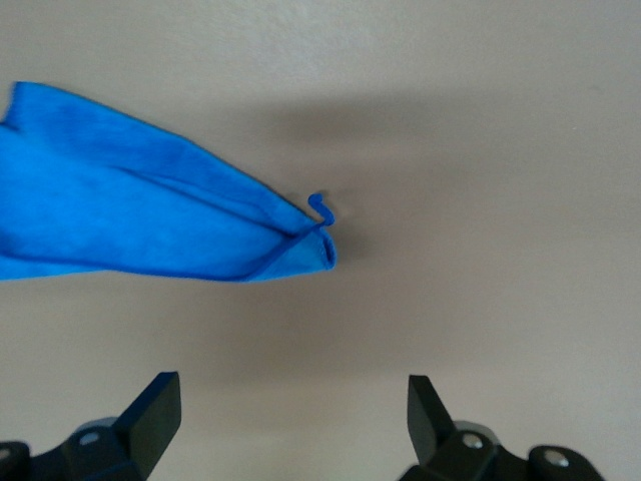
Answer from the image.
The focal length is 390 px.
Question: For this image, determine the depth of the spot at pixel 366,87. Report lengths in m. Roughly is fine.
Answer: 0.28 metres

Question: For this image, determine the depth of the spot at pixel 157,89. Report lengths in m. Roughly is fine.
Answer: 0.28 metres

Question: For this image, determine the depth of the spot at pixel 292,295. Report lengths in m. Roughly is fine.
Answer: 0.35 metres

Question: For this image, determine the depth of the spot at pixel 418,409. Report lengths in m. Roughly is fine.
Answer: 0.13 metres

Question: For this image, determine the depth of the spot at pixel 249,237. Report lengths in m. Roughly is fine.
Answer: 0.32 metres

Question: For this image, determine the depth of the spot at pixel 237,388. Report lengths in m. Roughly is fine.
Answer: 0.39 metres

